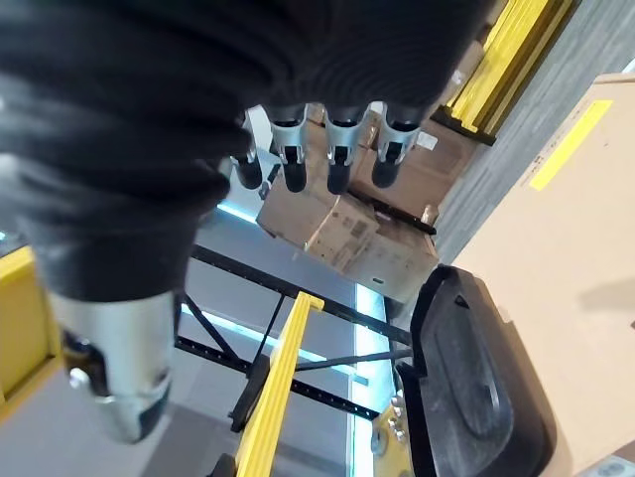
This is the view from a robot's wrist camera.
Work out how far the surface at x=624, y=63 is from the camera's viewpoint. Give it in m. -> 0.859 m
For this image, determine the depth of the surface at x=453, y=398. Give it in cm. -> 37.2 cm
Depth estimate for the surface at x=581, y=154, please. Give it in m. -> 0.331 m
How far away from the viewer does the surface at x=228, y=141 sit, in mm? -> 84 mm
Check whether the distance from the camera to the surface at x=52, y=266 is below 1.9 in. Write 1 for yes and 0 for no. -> 0
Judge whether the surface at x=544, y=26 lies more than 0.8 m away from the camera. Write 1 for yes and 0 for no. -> 1
